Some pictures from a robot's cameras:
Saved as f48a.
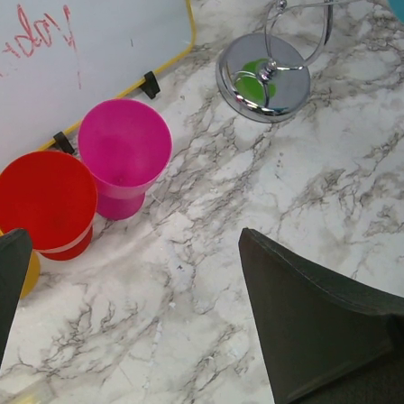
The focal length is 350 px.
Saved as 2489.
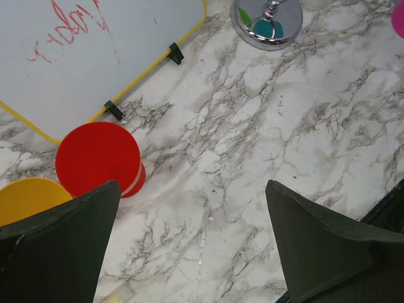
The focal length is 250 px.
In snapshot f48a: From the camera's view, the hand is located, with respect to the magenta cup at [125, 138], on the right.
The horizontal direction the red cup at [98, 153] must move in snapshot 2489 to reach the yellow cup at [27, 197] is left.
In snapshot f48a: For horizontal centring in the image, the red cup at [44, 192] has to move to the right.
